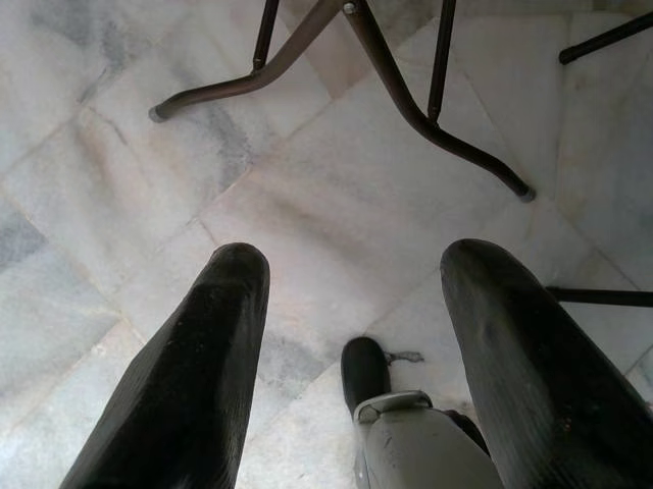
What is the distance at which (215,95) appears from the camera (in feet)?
1.924

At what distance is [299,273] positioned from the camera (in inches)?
26.43

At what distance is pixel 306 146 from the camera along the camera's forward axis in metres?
0.704

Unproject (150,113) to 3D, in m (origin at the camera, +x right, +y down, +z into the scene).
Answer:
(-0.307, -0.220, 0.709)

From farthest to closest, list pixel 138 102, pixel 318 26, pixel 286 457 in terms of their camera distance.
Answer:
pixel 138 102, pixel 286 457, pixel 318 26

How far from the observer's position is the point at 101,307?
2.184 ft

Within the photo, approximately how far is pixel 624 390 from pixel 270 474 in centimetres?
65.8

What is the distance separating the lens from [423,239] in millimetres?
681

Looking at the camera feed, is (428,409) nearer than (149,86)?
Yes

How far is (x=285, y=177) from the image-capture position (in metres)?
0.695

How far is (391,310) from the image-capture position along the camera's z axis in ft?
2.176

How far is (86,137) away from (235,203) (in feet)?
0.935

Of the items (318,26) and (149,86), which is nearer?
(318,26)

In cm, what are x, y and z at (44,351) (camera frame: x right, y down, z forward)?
(-45.3, 17.4, 65.7)

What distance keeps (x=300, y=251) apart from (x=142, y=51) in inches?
17.91

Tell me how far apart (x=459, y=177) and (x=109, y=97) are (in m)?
0.616

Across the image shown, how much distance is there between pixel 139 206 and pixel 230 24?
0.359 meters

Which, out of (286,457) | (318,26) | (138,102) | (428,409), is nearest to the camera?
(428,409)

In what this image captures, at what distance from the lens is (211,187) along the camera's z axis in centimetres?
69.3

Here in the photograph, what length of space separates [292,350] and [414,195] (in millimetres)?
321

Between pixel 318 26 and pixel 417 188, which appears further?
pixel 417 188

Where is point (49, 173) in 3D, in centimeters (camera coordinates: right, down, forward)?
(-47.3, -11.6, 69.9)

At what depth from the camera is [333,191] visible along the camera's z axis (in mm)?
692
